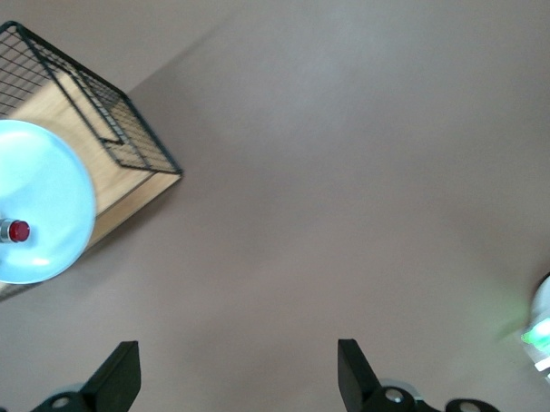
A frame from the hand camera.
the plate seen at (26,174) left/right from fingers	25.6 centimeters to the left
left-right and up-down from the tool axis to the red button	26.5 centimeters to the left, 1.8 centimeters up
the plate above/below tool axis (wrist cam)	8.3 centimeters up
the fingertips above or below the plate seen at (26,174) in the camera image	below
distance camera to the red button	39.8 centimeters
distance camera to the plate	39.8 centimeters
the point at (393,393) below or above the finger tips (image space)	below
